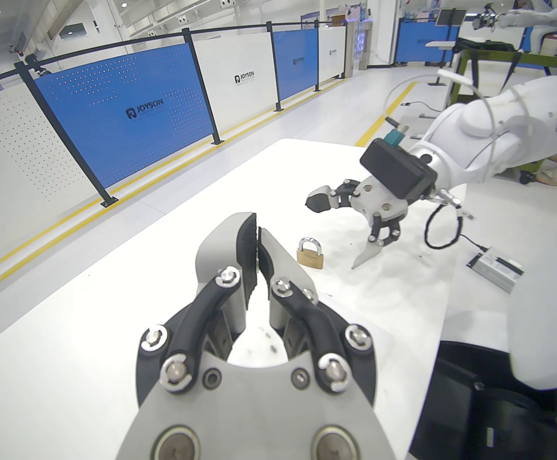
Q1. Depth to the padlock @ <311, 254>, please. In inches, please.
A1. Roughly 13.6 inches from the viewpoint.

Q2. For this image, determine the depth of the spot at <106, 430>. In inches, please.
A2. 8.8 inches.

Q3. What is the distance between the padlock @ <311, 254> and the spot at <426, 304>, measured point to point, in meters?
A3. ~0.177 meters

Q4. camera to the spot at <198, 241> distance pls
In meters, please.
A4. The camera is 0.451 meters from the spot at <198, 241>.

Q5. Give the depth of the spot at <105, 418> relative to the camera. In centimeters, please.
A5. Roughly 23.2 centimeters.

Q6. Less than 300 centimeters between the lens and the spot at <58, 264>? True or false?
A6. true

